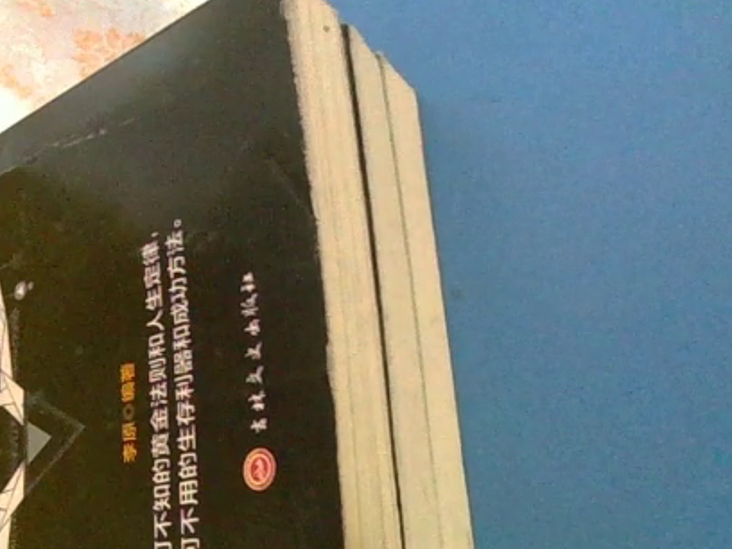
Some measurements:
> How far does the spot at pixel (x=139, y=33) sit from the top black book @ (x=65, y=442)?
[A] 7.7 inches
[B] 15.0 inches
B
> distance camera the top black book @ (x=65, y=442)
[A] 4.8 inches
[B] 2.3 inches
A
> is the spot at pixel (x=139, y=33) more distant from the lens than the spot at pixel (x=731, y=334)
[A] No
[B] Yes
B
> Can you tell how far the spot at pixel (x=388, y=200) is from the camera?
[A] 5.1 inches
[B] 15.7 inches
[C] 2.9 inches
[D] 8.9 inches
A
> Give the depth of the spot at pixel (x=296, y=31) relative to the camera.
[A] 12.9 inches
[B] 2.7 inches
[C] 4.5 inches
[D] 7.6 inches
C
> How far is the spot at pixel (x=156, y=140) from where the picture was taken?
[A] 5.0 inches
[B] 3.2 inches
A
